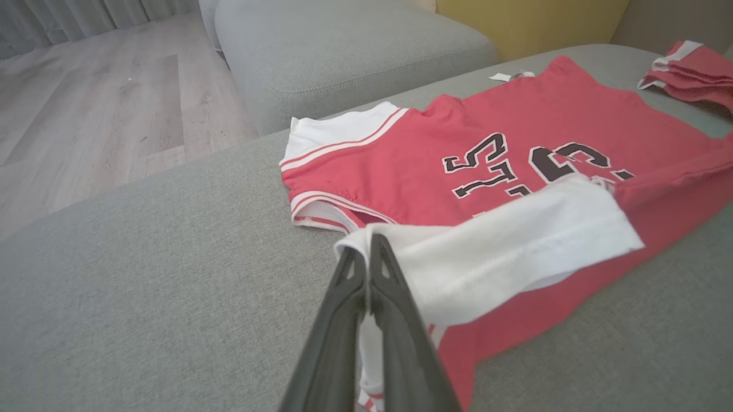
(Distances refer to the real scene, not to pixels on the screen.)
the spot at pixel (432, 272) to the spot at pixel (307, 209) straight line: 14 centimeters
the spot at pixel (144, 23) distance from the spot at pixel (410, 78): 335 centimeters
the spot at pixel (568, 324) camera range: 17 centimeters
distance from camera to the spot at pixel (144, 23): 254 centimeters
